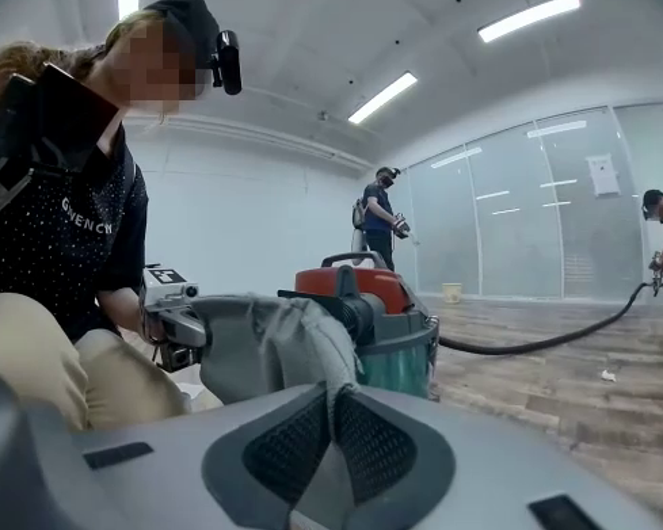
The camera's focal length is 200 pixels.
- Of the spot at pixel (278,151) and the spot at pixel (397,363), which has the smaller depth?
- The spot at pixel (397,363).
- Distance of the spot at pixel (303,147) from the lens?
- 11.8 ft.
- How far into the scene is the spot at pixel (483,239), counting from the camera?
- 8.5 ft.
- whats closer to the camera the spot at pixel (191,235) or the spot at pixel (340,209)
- The spot at pixel (191,235).
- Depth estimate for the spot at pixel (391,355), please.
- 1.0 ft.
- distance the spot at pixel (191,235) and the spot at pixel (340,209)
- 9.7 ft.
